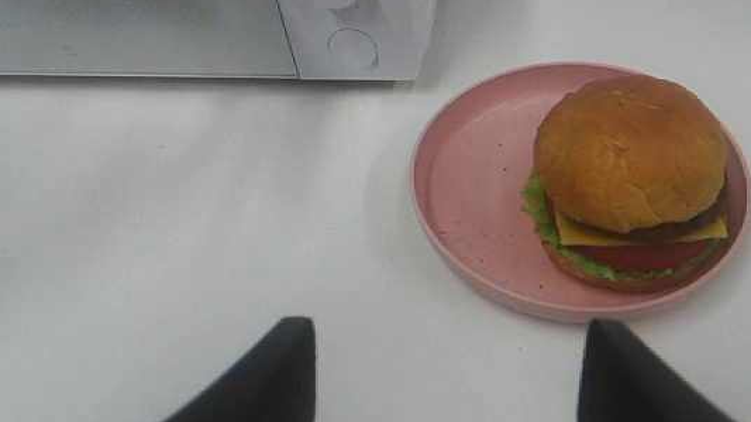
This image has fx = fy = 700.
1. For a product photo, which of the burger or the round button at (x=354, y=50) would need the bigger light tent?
the burger
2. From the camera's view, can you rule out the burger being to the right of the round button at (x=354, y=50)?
no
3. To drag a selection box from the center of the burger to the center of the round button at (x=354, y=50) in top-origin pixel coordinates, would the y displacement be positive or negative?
negative
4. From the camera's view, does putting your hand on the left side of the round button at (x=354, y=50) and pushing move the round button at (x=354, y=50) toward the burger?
yes
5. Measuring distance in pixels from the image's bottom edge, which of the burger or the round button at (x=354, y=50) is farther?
the round button
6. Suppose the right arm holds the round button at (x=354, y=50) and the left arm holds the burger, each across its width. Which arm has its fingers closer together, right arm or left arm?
right arm
